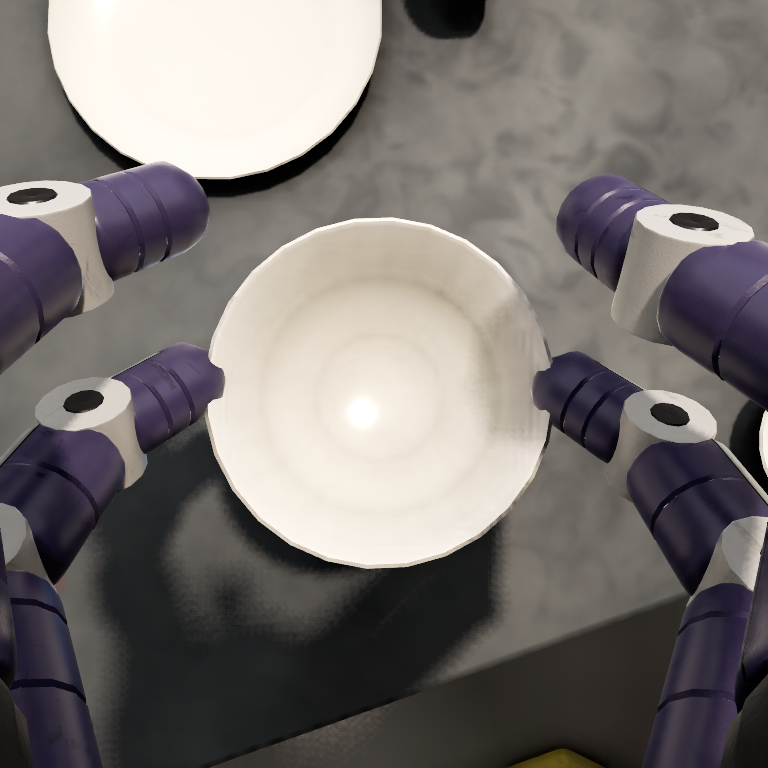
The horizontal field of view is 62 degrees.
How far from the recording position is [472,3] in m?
0.35

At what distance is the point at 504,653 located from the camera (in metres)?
0.33

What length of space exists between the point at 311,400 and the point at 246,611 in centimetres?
13.8

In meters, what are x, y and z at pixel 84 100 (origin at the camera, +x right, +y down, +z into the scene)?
(-0.157, -0.148, 0.332)

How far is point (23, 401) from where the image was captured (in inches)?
13.21

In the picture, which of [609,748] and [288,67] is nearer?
[288,67]

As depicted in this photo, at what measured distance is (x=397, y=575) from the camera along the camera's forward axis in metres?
0.33

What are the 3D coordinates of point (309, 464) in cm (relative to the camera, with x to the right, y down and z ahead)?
(-2.9, 3.1, 24.6)

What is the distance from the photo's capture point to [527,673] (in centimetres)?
103.6

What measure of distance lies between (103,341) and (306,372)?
145 millimetres

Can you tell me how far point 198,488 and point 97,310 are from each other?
11.0 centimetres

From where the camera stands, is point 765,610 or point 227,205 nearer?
point 765,610

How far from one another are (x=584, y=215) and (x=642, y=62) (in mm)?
242

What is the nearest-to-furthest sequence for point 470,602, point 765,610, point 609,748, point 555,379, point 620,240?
1. point 765,610
2. point 620,240
3. point 555,379
4. point 470,602
5. point 609,748

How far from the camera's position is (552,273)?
0.34 meters

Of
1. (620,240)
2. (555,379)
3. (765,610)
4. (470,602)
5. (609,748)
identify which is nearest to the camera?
(765,610)

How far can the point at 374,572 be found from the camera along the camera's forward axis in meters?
0.33

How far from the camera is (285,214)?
0.34 m

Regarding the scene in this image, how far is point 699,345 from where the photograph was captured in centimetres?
13.4

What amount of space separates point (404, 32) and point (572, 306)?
0.582 ft

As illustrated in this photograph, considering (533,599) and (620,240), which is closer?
(620,240)

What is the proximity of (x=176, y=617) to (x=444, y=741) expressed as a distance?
0.86 metres

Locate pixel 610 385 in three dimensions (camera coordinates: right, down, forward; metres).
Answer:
(0.070, 0.000, 0.196)
